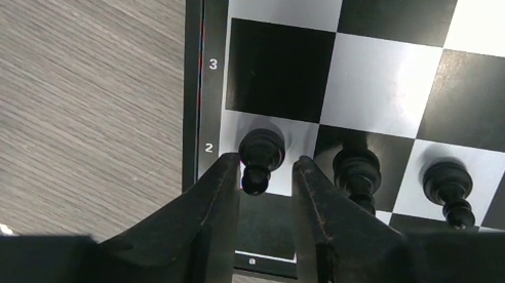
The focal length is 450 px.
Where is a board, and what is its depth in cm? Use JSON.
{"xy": [477, 45], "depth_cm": 12.8}
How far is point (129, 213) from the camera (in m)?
0.196
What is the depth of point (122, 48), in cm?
15.9
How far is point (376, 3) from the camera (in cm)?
12.6
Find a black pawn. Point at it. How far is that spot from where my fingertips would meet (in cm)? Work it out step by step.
Where the fingertips would meet: pixel (262, 161), depth ~ 14.9 cm
Black pawn: pixel (263, 148), depth ~ 14.7 cm
Ahead = object depth - fingertip depth = 14.7 - 14.9 = -0.2 cm
Right of the fingertips ~ 0.0 cm
Down from the fingertips ~ -0.5 cm
Total distance = sqrt(ahead**2 + right**2 + down**2) = sqrt((-0.2)**2 + 0.0**2 + (-0.5)**2) = 0.5 cm
